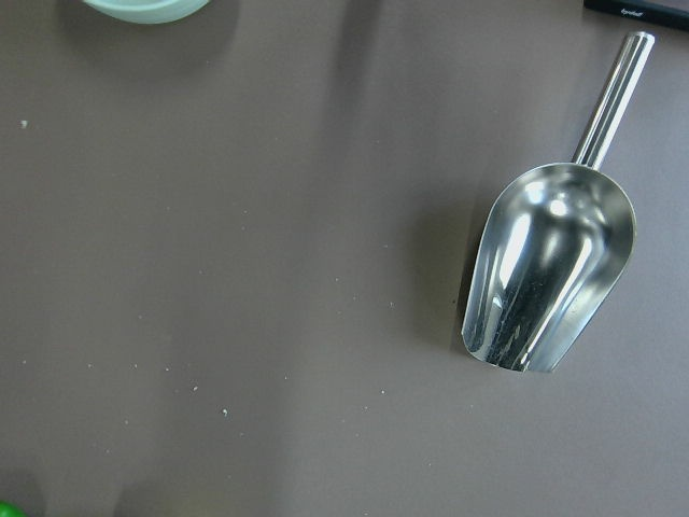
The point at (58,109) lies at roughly 0.363 m from the camera.
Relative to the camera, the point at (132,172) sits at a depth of 0.362 m.
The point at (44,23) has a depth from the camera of 0.366 m.
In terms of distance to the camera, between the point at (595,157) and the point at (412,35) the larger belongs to the point at (412,35).
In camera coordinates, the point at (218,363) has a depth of 0.356 m.
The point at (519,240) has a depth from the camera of 0.342 m.
